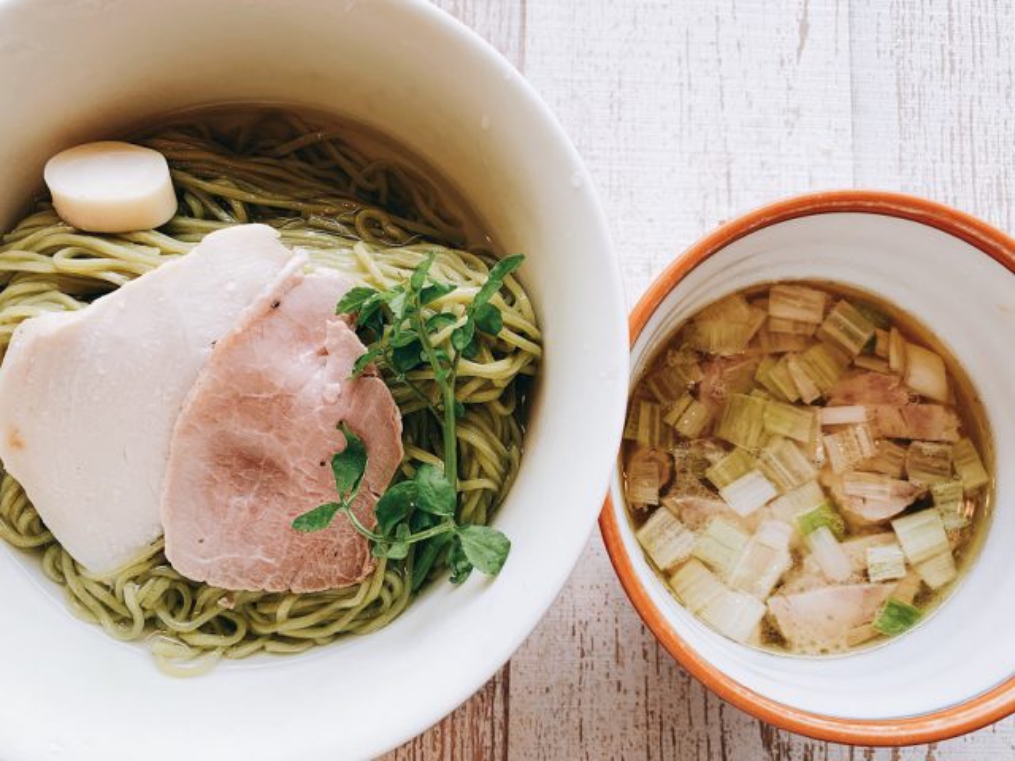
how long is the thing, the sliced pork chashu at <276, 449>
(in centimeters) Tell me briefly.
I'd guess 9.4 centimeters.

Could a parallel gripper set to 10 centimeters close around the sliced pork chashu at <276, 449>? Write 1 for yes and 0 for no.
1

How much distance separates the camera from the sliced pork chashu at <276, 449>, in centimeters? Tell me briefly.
Estimated at 45.8 centimeters.

